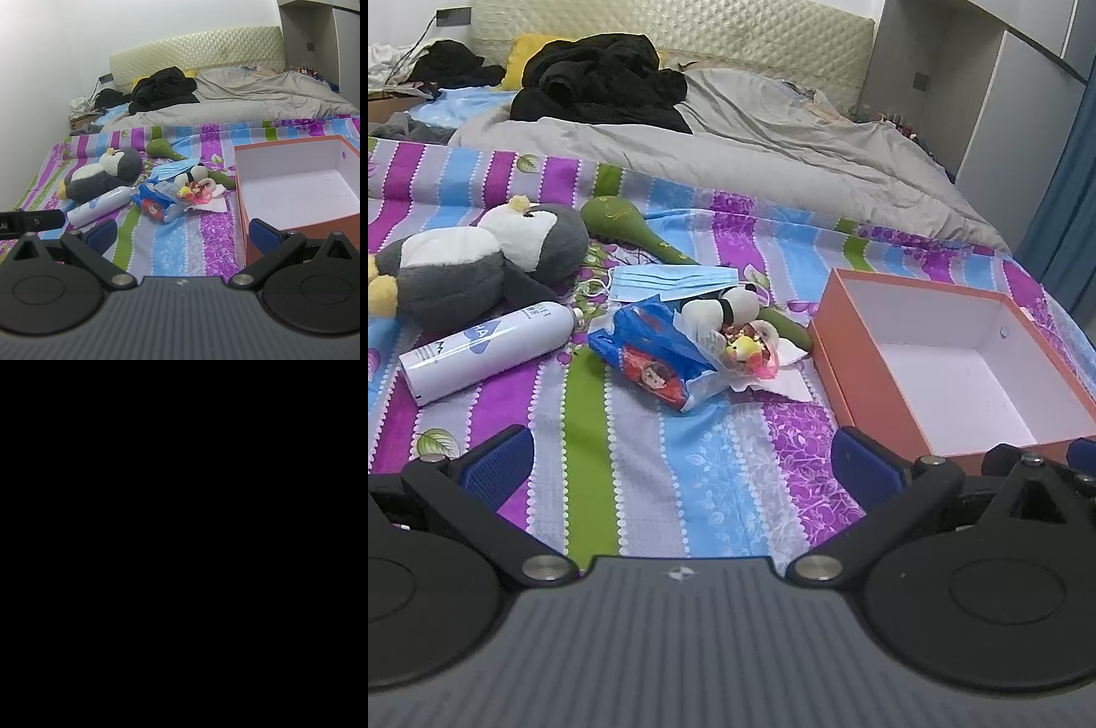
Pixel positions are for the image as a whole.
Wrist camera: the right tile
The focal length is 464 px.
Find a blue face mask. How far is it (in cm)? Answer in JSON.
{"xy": [666, 281], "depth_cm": 66.3}
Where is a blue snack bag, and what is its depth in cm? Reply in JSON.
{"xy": [654, 362], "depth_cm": 51.7}
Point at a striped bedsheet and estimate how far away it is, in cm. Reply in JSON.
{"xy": [623, 490], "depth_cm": 42.1}
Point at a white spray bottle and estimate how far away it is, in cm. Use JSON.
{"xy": [487, 353], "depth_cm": 48.1}
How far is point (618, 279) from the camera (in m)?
0.66
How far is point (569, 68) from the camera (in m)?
1.08
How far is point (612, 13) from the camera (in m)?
1.67
